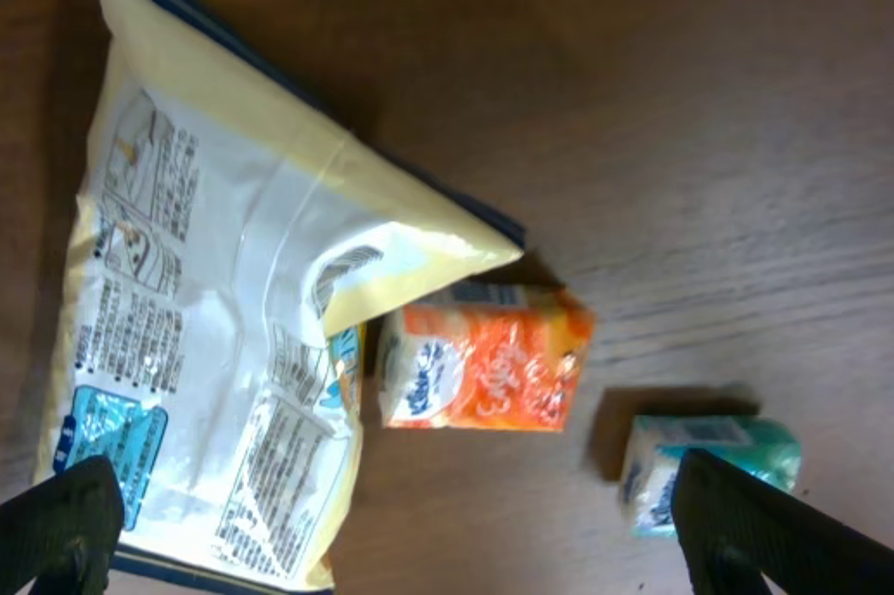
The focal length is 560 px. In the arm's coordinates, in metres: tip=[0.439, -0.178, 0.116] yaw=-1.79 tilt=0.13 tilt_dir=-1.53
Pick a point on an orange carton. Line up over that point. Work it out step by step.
Orange carton: pixel (486, 343)
Spot straight below the gripper: (365, 290)
Error right in the picture ~ 0.043 m
Error up in the picture ~ -0.031 m
Picture right, in the arm's axes = (cos(yaw), sin(yaw)) = (cos(-1.79), sin(-1.79)) = (-0.217, -0.976)
Picture up, in the arm's axes = (-sin(yaw), cos(yaw)) = (0.976, -0.217)
Move = error right * picture right + error up * picture up = 0.043 * (-0.217, -0.976) + (-0.031) * (0.976, -0.217) = (-0.040, -0.035) m
New position = tip + move = (0.439, -0.178) + (-0.040, -0.035) = (0.399, -0.213) m
Distance to move = sqrt((-0.040)**2 + (-0.035)**2) = 0.053 m
Lined up already (within 0.02 m)? 0.053 >= 0.02, so no
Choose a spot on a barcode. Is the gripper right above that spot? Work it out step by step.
Barcode: pixel (358, 256)
Spot straight below the gripper: (365, 290)
Error right in the picture ~ -0.003 m
Error up in the picture ~ 0.014 m
Picture right, in the arm's axes = (cos(yaw), sin(yaw)) = (cos(-1.79), sin(-1.79)) = (-0.217, -0.976)
Picture up, in the arm's axes = (-sin(yaw), cos(yaw)) = (0.976, -0.217)
Move = error right * picture right + error up * picture up = -0.003 * (-0.217, -0.976) + 0.014 * (0.976, -0.217) = (0.014, 0.000) m
New position = tip + move = (0.439, -0.178) + (0.014, 0.000) = (0.453, -0.178) m
Distance to move = sqrt(0.014**2 + 0.000**2) = 0.014 m
Lined up (within 0.02 m)? 0.014 < 0.02, so yes
